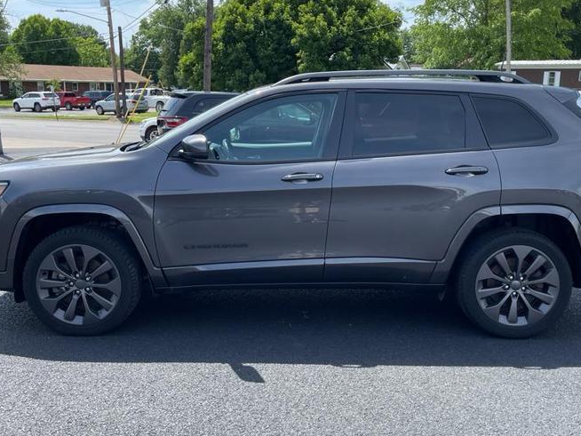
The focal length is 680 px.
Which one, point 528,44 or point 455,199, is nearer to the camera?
point 455,199

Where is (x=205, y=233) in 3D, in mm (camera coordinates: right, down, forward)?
(-580, 103, 4656)

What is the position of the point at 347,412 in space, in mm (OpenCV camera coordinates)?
(314, 1063, 3720)

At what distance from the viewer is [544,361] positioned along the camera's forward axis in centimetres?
445

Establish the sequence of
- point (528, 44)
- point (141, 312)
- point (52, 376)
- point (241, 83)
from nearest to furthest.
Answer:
point (52, 376) → point (141, 312) → point (241, 83) → point (528, 44)

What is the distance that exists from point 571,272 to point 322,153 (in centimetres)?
203

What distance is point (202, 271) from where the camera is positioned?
15.5 feet

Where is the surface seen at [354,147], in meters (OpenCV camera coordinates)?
(0.44, -0.49, 4.71)

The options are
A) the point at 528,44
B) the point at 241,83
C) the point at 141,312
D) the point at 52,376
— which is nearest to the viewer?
the point at 52,376

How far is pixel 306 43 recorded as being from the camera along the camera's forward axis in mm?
41447

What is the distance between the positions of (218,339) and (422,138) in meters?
2.03

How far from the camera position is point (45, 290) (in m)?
4.78

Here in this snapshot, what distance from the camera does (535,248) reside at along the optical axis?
15.4 feet

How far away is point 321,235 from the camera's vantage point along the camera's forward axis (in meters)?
4.66

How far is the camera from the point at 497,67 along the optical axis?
48844mm

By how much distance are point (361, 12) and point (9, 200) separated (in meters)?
41.4

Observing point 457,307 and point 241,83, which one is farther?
point 241,83

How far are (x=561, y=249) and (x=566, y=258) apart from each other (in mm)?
88

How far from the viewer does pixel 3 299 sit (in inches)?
223

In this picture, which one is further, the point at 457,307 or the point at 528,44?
the point at 528,44

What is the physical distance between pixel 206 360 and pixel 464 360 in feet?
5.54

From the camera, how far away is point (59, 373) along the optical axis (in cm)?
423

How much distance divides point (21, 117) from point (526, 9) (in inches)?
1529
